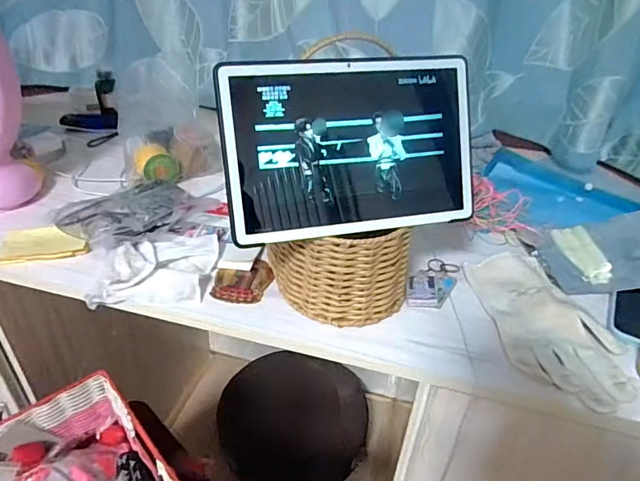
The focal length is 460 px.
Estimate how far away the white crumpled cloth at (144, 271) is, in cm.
53.4
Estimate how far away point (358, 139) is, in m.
0.418
